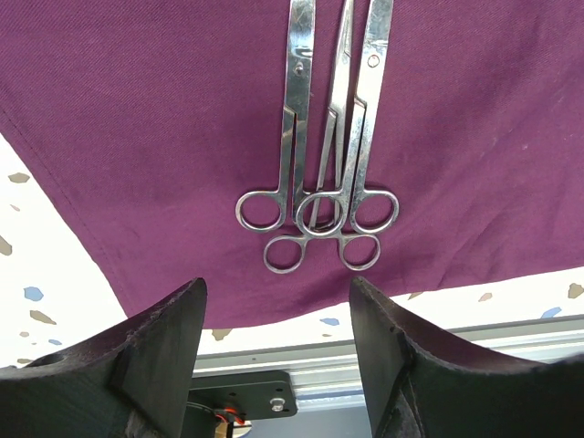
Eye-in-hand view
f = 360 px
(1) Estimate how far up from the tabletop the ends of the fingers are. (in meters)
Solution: 0.056 metres
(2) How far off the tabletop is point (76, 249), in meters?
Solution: 0.000 metres
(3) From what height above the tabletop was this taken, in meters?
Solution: 0.157 metres
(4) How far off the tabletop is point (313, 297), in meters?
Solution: 0.018 metres
